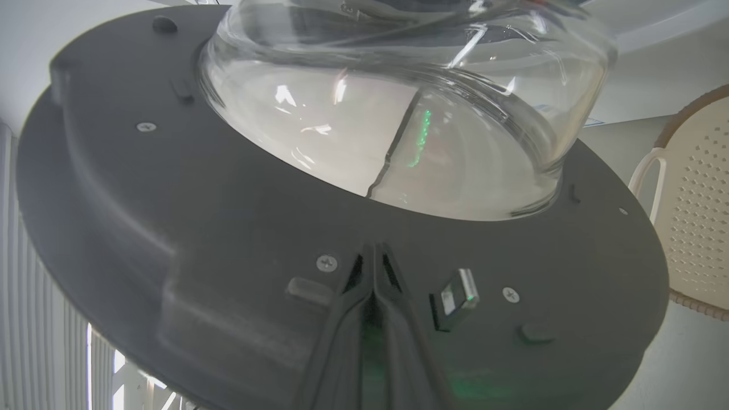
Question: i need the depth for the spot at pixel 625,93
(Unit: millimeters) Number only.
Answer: 374

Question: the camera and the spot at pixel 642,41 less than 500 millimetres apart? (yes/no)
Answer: Yes.

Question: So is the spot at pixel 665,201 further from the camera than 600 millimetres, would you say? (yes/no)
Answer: No.

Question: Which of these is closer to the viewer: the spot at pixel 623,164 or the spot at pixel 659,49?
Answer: spot at pixel 659,49

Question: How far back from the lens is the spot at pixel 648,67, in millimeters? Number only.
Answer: 301

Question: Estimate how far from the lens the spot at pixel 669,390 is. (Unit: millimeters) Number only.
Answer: 349

